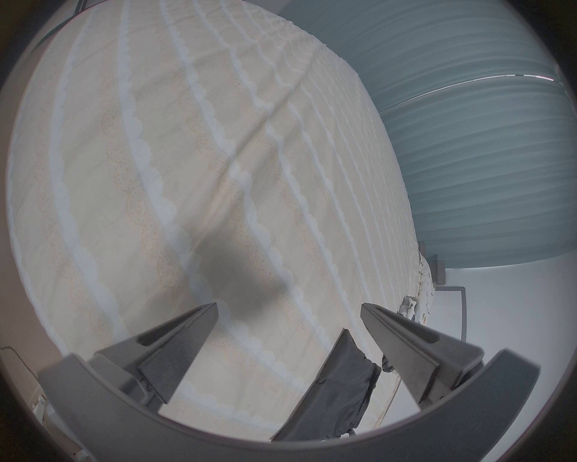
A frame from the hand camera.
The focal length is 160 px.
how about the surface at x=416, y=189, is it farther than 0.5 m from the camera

Yes

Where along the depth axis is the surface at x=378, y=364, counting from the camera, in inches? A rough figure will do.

Around 15 in

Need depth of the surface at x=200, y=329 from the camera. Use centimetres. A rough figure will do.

Around 7 cm

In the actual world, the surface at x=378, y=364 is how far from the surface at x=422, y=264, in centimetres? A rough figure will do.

Around 104 cm

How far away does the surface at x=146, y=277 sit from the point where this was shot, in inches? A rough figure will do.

Around 3 in

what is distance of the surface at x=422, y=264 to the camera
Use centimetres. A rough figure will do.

Around 103 cm

